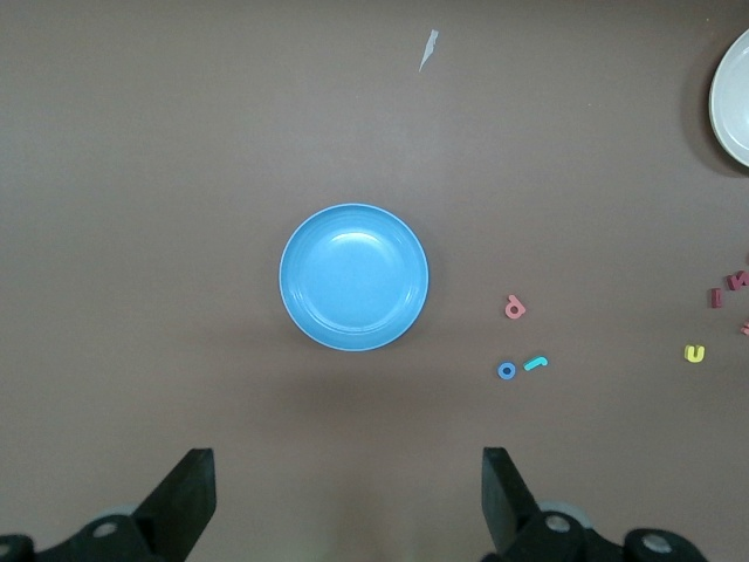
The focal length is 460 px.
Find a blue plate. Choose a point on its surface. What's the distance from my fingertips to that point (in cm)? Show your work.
Where the fingertips would meet: pixel (349, 457), depth ≈ 16.4 cm
Blue plate: pixel (355, 272), depth ≈ 62.3 cm
Ahead = object depth − fingertip depth = 62.3 − 16.4 = 45.9 cm
Right of the fingertips ≈ -2.1 cm
Down from the fingertips ≈ -8.1 cm
Total distance = √(ahead² + right² + down²) = √(45.9² + (-2.1)² + (-8.1)²) = 46.7 cm
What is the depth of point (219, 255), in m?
0.624
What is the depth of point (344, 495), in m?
0.672
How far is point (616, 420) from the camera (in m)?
0.661
